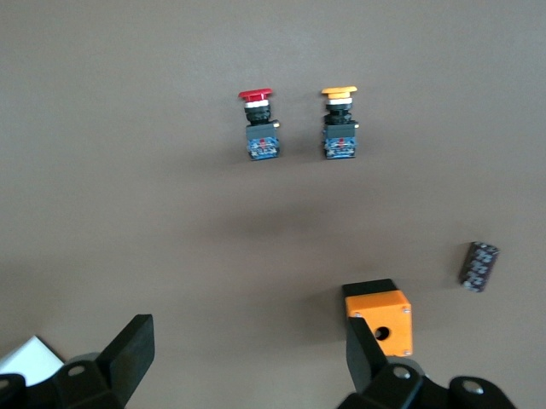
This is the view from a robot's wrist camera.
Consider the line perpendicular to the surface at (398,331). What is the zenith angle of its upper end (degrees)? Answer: 1 degree
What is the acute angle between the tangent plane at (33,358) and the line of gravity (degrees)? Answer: 1 degree
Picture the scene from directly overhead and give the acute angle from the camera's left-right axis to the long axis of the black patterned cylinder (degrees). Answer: 78 degrees
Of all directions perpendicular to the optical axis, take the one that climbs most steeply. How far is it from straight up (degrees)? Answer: 73 degrees
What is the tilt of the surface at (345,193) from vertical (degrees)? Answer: 90 degrees
